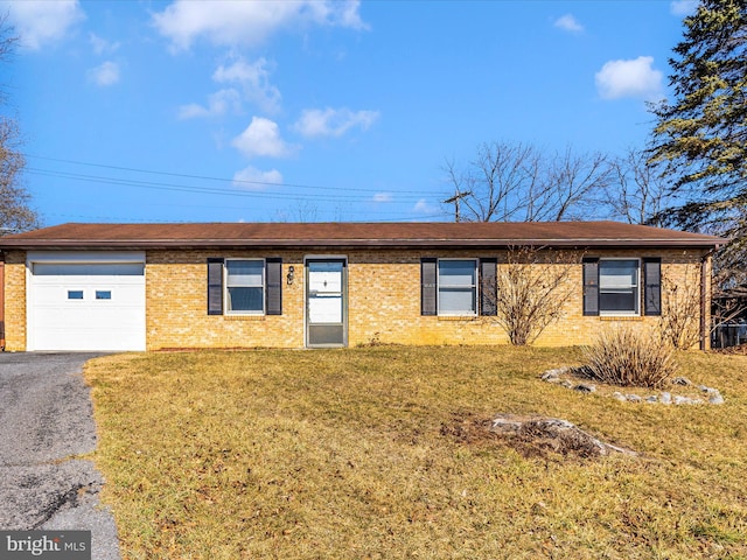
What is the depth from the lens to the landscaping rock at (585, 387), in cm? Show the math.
Opposite edges: (573, 386), (596, 389)
True span across the line of sight ≈ 32.7 cm
Apparent span = √((596 - 573)² + (389 - 386)²) = 23 px
Focal length ≈ 490 px
Depth = focal length · true span / apparent span = 490 · 32.7 / 23 = 696.7 cm
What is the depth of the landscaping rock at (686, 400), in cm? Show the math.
Opposite edges: (672, 400), (703, 400)
True span across the line of sight ≈ 42.6 cm
Apparent span = 703 - 672 = 31 px
Depth = focal length · true span / apparent span = 490 · 42.6 / 31 = 673.4 cm
